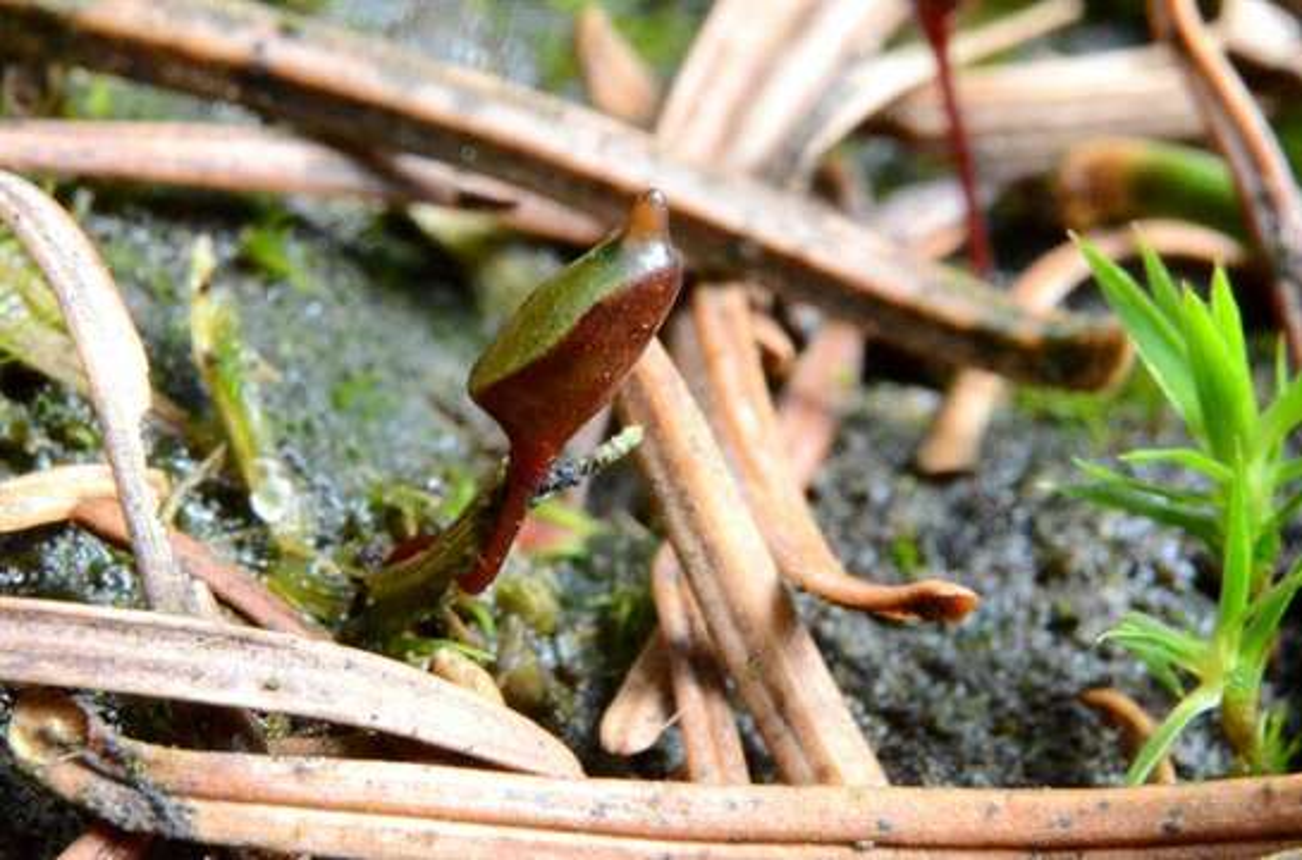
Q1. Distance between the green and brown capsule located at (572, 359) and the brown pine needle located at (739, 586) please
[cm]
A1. ~1.0 cm

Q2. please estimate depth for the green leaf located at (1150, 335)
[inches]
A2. Estimated at 2.2 in.

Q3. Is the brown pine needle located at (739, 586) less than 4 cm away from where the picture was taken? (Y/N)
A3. N.

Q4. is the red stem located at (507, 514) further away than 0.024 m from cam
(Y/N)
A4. Y.

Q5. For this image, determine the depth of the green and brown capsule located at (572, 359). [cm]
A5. About 4.8 cm.

